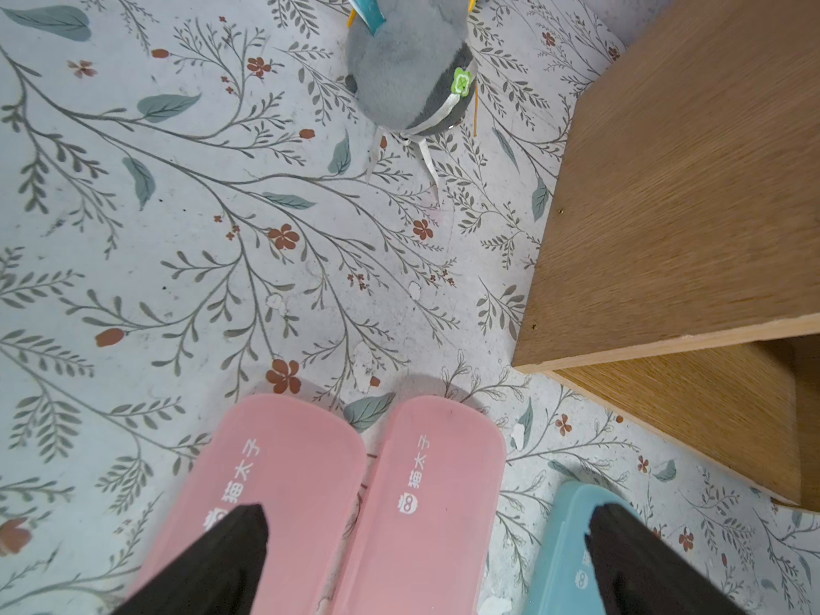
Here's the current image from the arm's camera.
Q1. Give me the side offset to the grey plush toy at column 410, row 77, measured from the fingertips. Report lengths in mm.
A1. Looks like 15 mm left.

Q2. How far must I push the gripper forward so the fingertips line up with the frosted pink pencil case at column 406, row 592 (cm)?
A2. I'd say 4 cm.

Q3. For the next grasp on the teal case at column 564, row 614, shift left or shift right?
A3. Hmm, right.

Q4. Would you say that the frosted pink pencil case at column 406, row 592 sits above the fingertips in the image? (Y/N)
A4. N.

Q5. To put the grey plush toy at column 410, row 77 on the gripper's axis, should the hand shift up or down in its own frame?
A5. Move the gripper up.

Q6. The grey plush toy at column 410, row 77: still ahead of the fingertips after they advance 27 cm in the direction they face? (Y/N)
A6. N

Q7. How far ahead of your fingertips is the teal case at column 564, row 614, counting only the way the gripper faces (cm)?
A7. Approx. 6 cm.

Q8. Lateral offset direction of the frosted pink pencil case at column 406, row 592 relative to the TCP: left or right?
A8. Left, that's it.

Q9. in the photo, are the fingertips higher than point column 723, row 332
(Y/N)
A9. N.

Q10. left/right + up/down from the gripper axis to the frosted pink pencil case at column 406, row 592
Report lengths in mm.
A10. Go 15 mm left and 107 mm down.

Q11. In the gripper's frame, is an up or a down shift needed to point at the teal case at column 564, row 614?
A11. Go down.

